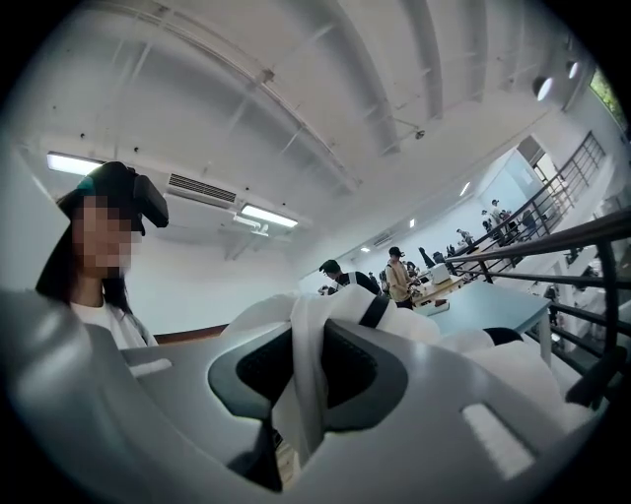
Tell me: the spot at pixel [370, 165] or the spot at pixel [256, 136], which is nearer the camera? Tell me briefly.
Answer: The spot at pixel [256, 136], I think.
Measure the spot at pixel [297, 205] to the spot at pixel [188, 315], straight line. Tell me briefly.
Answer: Estimated: 9.9 feet.
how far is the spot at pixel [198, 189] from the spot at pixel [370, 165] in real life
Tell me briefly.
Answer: 10.5 feet or so.
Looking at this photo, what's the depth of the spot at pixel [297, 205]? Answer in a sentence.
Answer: It's 10.5 feet away.
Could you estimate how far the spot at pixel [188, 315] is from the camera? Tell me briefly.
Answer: 6.6 feet or so.
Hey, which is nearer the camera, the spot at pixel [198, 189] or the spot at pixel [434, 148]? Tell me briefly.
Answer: The spot at pixel [198, 189], it seems.
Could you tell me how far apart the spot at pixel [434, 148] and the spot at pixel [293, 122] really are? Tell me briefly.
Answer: Around 10.0 feet.
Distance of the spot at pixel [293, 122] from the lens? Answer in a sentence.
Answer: It's 5.4 feet away.
